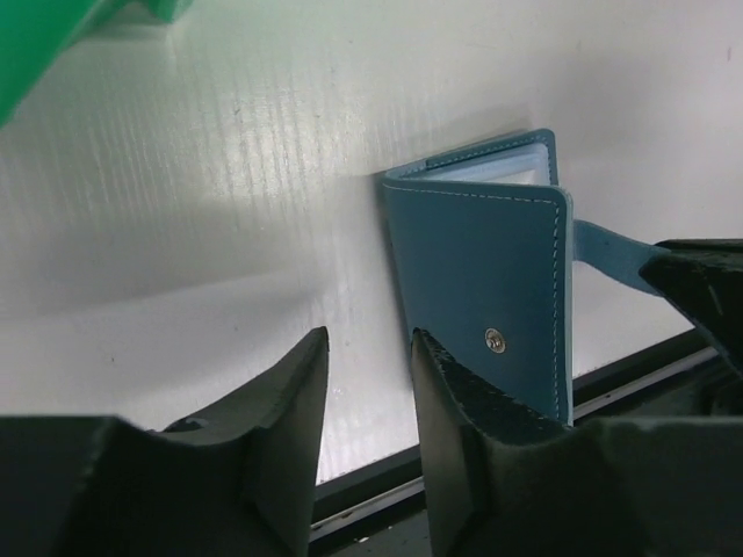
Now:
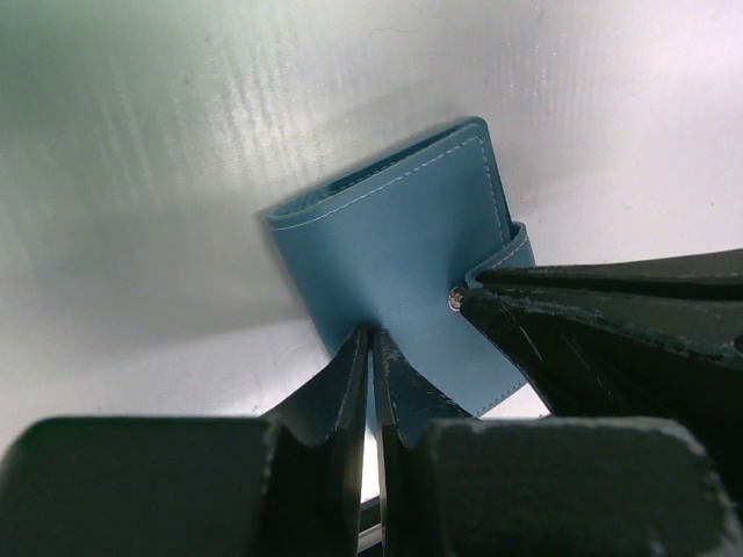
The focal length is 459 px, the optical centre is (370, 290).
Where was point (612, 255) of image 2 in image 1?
hidden
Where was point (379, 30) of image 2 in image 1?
[467, 45]
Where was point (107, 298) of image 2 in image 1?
[252, 235]
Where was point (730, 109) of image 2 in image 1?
[715, 131]
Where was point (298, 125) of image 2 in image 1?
[404, 111]
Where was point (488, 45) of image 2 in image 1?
[542, 63]
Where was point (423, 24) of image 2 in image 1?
[498, 43]
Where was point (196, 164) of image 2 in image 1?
[330, 133]
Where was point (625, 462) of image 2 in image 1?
on the gripper
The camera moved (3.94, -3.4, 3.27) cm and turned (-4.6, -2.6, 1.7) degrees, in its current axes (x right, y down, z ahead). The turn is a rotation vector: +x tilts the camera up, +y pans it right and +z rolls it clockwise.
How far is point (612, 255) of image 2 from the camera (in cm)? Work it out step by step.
In image 1: hidden, so can't triangulate
Depth by eye: about 19.7 cm
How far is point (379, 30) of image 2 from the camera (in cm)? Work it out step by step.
In image 1: (467, 45)
Lens distortion: small
Without the rotation = (467, 45) rotated by (4.6, 2.6, -1.7) degrees = (486, -11)
Parallax in x = 486 - 379 = 107 px
Pixels from centre = 486 - 370 = 116 px
Depth = (focal length * move right - pixels from centre * move ahead) / parallax = (459 * 3.94 - 116 * 3.27) / 107 = (1808.46 - 379.32) / 107 = 1429.14 / 107 = 13.4 cm
